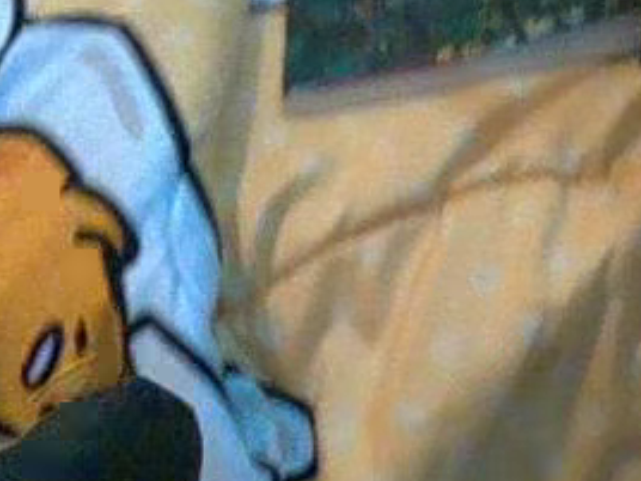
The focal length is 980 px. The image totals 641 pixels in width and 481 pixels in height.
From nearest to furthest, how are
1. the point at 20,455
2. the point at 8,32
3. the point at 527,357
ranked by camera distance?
the point at 20,455 → the point at 527,357 → the point at 8,32

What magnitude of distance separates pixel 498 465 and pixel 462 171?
0.11 metres

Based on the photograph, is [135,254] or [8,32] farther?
[8,32]

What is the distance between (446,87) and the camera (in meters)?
0.38

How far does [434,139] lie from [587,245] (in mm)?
70

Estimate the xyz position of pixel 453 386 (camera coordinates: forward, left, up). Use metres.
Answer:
(0.335, -0.046, -0.051)

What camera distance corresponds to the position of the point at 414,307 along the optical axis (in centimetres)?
34.7

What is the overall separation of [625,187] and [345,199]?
10.0 centimetres

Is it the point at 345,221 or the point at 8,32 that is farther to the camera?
the point at 8,32

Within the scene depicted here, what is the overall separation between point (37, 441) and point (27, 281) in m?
0.30

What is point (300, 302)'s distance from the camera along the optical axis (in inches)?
14.20

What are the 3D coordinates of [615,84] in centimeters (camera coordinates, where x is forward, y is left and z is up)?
(36.0, -10.9, 5.7)

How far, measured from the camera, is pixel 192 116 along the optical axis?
0.37 metres

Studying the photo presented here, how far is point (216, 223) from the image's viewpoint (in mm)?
361

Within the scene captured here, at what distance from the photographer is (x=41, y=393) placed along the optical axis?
0.37 meters

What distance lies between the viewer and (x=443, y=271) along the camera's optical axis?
347 millimetres

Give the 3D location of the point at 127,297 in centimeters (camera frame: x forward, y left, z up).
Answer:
(34.2, 6.5, -2.0)

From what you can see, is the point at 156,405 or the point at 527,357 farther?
the point at 527,357

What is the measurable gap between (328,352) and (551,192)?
0.10 meters

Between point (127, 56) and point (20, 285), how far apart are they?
97 millimetres

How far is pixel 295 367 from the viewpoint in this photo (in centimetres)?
36.2

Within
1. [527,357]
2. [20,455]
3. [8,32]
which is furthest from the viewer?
[8,32]

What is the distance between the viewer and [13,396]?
37.5 centimetres
